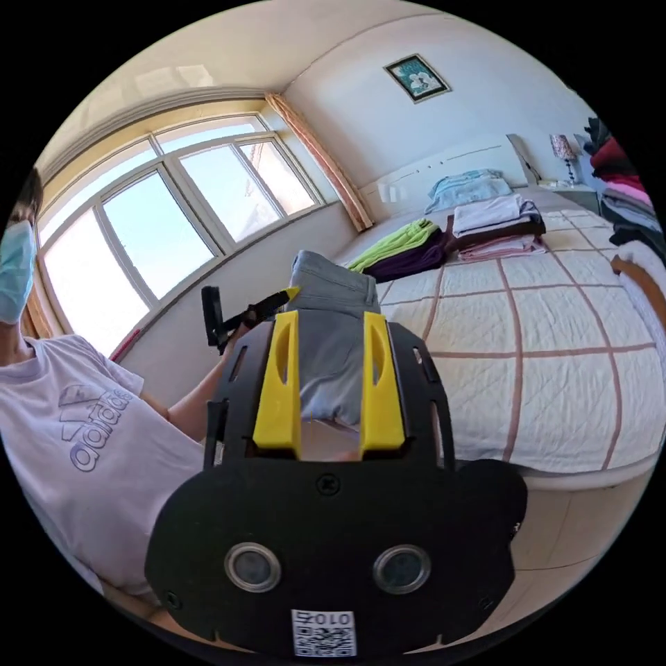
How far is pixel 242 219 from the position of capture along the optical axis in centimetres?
146.6

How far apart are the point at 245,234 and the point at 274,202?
1.653ft

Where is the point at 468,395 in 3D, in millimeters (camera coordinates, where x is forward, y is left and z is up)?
(255, -211, -86)

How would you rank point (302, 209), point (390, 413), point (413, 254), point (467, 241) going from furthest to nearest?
point (302, 209), point (413, 254), point (467, 241), point (390, 413)

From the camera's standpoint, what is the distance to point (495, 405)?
219 millimetres

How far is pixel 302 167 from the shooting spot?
182.7 cm

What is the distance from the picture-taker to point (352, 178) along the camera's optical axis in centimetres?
189.5

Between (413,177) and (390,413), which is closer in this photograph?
(390,413)

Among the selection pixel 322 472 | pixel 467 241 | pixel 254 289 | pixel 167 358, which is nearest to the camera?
pixel 322 472

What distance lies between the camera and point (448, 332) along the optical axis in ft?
1.199

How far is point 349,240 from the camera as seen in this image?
6.728 ft

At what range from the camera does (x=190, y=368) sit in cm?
111.2

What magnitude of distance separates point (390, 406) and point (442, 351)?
331 millimetres

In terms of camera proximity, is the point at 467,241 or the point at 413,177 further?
the point at 413,177

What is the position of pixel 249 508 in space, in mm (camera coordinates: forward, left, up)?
(38, 23, -45)

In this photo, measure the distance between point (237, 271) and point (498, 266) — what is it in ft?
5.024

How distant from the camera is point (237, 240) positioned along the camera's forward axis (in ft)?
4.762

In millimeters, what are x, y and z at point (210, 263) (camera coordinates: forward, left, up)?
(1287, 965, 604)

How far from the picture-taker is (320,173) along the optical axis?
1.823 meters

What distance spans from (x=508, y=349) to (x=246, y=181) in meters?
2.310

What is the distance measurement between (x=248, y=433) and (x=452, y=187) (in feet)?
6.898

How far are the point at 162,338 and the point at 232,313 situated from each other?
0.521 meters

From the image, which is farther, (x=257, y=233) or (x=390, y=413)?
(x=257, y=233)
